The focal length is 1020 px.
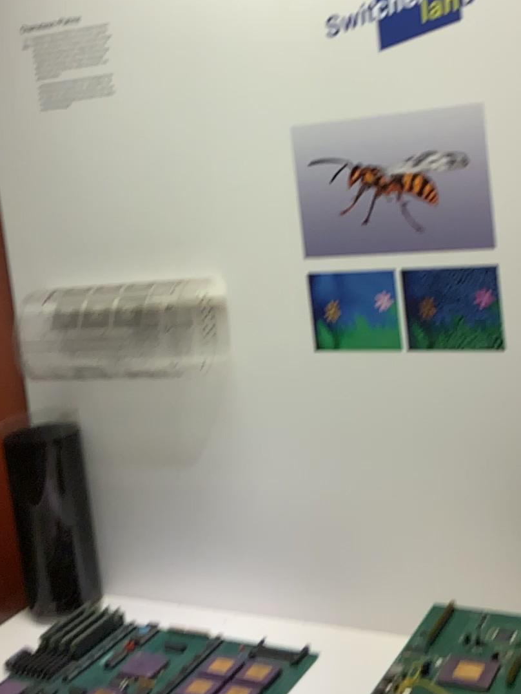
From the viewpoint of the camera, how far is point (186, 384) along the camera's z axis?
43.5 inches

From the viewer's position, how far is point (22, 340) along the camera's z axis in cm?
134

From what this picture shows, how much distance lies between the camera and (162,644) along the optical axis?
1.18 m

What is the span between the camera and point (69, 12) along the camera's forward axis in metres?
1.16

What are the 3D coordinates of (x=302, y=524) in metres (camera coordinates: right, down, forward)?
(0.04, 0.18, 1.10)

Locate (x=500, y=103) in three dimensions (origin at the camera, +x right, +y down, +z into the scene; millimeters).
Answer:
(146, -148, 613)

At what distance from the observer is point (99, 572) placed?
137 centimetres

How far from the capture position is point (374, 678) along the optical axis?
106 centimetres

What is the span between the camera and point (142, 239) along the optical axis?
3.74 ft

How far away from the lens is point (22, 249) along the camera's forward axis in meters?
1.30

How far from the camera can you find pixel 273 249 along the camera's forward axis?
37.4 inches

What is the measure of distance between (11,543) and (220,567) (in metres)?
0.39

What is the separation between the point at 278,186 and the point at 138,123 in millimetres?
277

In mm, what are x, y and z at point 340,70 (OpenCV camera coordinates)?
(58, -200, 726)
